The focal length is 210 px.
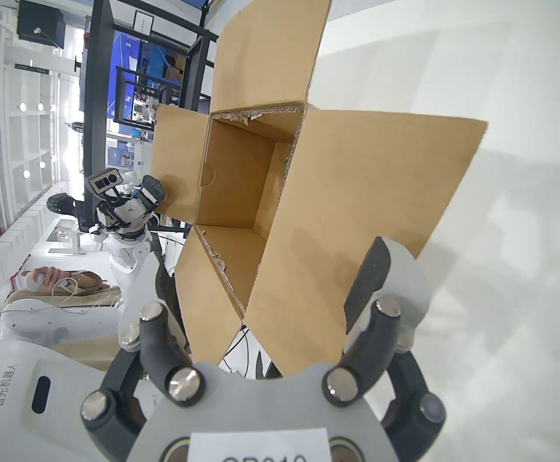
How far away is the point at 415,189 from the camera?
0.454 ft

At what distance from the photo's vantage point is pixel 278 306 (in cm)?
22.6

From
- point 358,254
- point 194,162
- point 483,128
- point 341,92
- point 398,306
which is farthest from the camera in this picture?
point 194,162

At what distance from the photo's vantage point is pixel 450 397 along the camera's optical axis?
19.9 cm

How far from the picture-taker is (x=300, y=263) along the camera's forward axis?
0.678 feet

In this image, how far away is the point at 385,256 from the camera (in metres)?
0.085

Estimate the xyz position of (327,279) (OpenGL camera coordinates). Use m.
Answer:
(0.044, -0.047, -0.186)

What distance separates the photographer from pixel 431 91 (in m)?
0.225

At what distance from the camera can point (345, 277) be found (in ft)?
0.573

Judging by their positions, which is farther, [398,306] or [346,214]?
[346,214]

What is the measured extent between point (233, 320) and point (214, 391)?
229 mm

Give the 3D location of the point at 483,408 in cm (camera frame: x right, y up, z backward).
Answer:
(19.5, -17.3, -17.5)

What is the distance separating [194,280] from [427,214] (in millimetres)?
356

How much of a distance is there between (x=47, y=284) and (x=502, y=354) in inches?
46.31

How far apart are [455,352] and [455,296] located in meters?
0.057

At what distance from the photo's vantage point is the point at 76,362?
0.406 metres

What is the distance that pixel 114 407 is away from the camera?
60 mm

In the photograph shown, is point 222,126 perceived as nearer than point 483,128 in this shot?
No

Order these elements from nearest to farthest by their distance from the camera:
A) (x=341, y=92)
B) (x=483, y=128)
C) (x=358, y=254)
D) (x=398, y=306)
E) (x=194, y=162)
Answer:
(x=398, y=306), (x=483, y=128), (x=358, y=254), (x=341, y=92), (x=194, y=162)

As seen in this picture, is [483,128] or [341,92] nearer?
[483,128]

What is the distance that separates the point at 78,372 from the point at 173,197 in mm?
405

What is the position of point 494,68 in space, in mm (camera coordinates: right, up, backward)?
(207, 150, -176)

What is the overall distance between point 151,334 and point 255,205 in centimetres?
49.6
